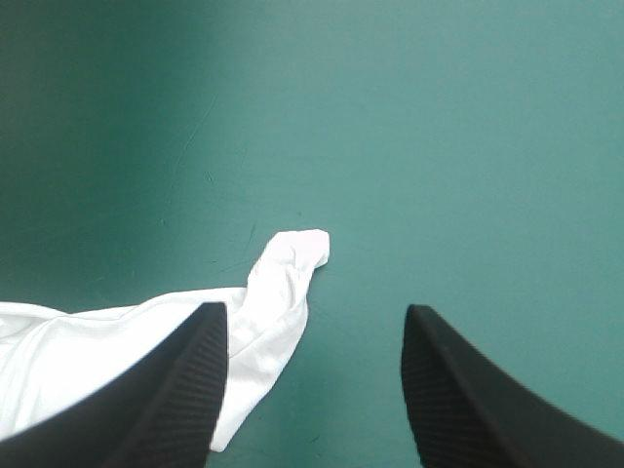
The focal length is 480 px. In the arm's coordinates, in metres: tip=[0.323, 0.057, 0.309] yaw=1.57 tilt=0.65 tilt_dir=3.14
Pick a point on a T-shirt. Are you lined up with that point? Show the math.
T-shirt: pixel (292, 255)
Where the gripper would land if it went straight down: (308, 349)
Gap right in the image ≈ -0.014 m
Gap up in the image ≈ 0.065 m
Image right, in the arm's axes = (cos(yaw), sin(yaw)) = (cos(1.57), sin(1.57)) = (0.001, 1.000)
Image up, in the arm's axes = (-sin(yaw), cos(yaw)) = (-1.000, 0.001)
Move = gap right · image right + gap up · image up = -0.014 · (0.001, 1.000) + 0.065 · (-1.000, 0.001) = (-0.065, -0.014) m
Target = tip + move = (0.323, 0.057) + (-0.065, -0.014) = (0.258, 0.043) m
Distance to move = √((-0.065)² + (-0.014)²) = 0.066 m
Lined up (within 0.02 m)? 0.066 ≥ 0.02, so no
